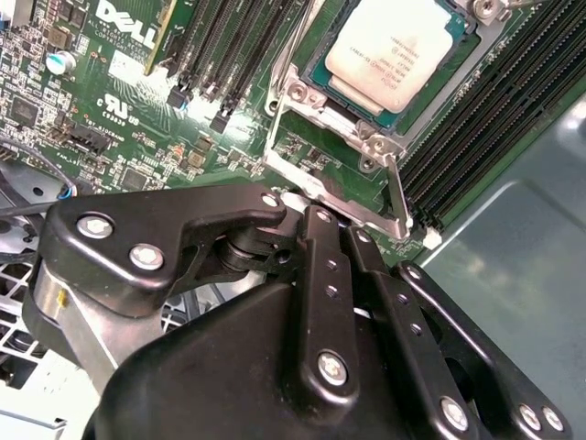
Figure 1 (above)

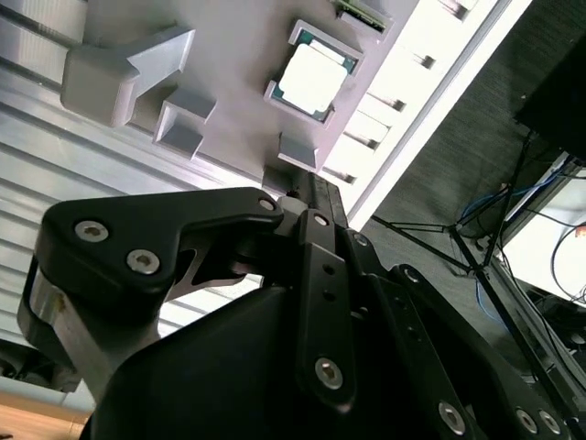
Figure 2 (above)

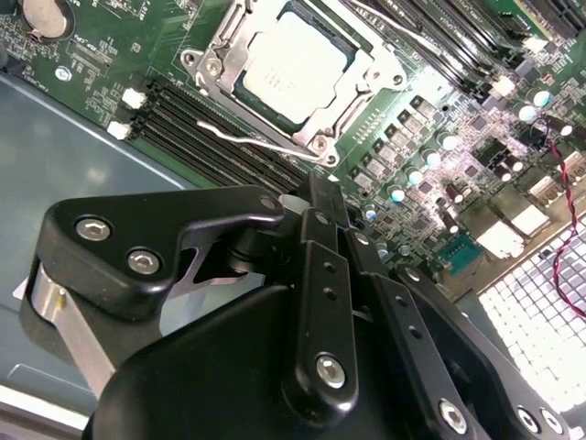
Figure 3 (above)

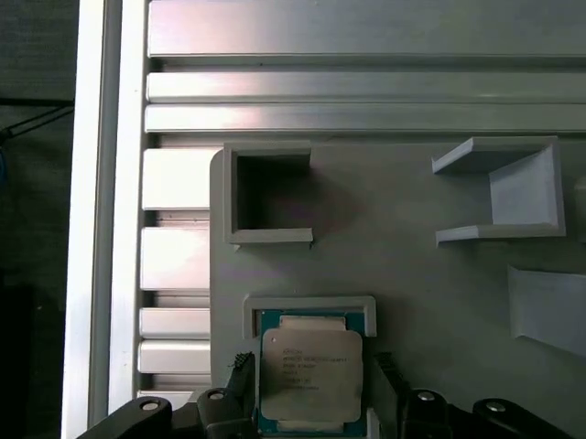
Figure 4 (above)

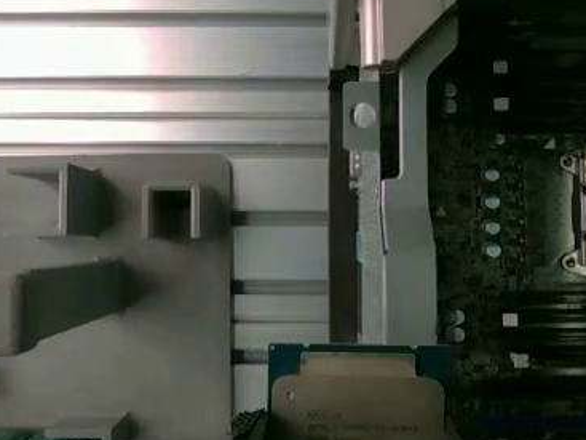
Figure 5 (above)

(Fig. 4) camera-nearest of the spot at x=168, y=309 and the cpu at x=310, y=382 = cpu at x=310, y=382
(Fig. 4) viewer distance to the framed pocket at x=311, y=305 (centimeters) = 16
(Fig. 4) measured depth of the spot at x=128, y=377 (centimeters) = 18
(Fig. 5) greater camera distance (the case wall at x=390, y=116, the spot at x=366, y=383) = case wall at x=390, y=116
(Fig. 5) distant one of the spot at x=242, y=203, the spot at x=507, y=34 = spot at x=242, y=203
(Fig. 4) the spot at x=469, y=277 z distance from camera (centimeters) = 17
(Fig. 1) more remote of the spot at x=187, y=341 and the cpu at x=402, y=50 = cpu at x=402, y=50
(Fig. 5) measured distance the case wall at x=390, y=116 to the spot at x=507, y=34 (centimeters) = 15
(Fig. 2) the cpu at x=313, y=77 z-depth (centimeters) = 28
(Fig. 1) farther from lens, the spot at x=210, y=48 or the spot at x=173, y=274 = spot at x=210, y=48
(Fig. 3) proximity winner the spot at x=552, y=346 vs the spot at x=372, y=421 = spot at x=372, y=421
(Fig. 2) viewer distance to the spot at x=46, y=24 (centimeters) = 28
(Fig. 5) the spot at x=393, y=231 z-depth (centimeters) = 21
